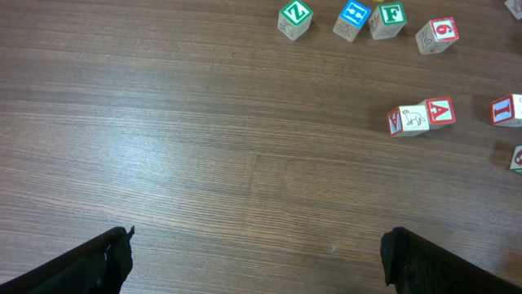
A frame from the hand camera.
- On which side, left or right, of the fingers is the red-faced cube at <506, 106>? Tell me briefly.
- From what I can see, right.
- On which side, left or right, of the fingers is the pale wooden cube at <409, 123>? Tell me briefly.
- From what I can see, right.
- How far forward until the jaws are level with the red-faced cube at <506, 106>? Tell me briefly.
- About 8.7 inches along the axis.
- If the hand keeps moving straight where it points, how far until the fingertips are level with the pale wooden cube at <409, 123>? Tell me briefly.
- Close to 7.9 inches.
